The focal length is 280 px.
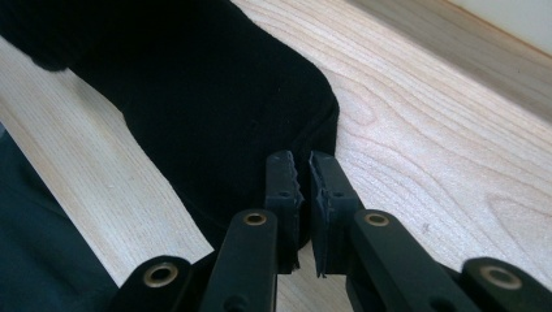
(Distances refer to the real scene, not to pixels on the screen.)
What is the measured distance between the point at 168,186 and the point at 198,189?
1.02 inches

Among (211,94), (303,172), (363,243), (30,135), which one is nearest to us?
(363,243)

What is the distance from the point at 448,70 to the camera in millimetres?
123

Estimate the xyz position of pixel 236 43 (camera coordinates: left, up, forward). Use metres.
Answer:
(0.019, 0.053, 0.134)

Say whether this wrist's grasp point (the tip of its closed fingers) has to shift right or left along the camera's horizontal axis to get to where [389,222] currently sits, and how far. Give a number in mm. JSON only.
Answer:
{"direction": "right", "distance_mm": 17}

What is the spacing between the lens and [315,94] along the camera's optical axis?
113mm

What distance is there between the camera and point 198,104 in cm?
12.6

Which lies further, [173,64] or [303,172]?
[173,64]

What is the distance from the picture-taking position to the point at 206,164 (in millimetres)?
115

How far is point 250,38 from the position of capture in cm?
13.4

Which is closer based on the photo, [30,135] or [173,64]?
[173,64]

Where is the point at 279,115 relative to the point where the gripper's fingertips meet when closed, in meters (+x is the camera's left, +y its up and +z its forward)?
(0.007, 0.023, 0.002)

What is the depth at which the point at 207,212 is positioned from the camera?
10.9cm

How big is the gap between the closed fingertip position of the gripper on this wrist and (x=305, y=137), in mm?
15

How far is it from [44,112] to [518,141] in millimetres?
233

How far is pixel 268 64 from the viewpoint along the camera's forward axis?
12.6 centimetres

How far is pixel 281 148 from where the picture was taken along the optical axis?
0.11 meters

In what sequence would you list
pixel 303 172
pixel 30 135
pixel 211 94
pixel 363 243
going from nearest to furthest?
pixel 363 243, pixel 303 172, pixel 211 94, pixel 30 135

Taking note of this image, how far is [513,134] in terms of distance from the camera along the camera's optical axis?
0.11 m

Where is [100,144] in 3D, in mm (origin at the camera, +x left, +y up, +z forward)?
(91, 6, 147)

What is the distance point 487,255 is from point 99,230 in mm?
166

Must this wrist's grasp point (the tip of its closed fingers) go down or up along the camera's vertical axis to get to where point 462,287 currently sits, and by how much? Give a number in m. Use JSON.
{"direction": "down", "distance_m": 0.019}

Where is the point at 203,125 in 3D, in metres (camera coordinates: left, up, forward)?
(0.031, 0.013, 0.121)

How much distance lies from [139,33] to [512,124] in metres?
0.17

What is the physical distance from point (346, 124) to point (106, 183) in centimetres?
12.1

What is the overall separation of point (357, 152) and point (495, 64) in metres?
0.07

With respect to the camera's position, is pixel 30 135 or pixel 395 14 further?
pixel 30 135
